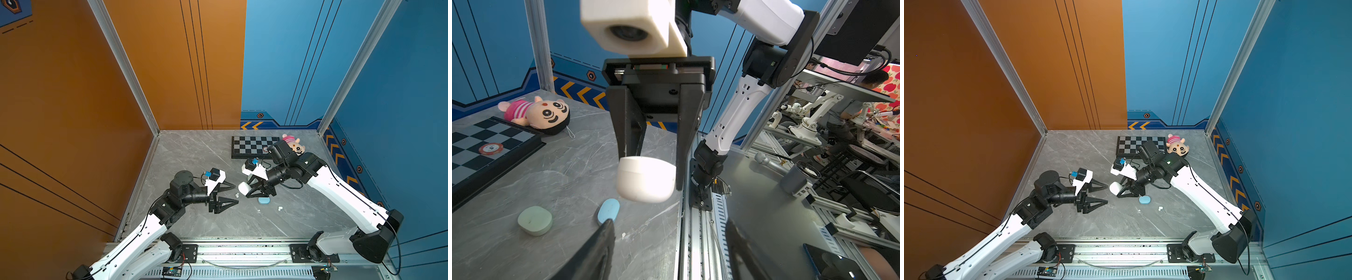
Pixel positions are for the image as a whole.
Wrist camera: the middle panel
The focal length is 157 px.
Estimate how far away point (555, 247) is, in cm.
30.5
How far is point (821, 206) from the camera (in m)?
0.60
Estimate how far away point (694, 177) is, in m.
0.52
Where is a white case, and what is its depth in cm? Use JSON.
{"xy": [645, 180], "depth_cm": 9.7}
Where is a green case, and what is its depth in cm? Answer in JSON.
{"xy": [535, 219], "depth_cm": 30.7}
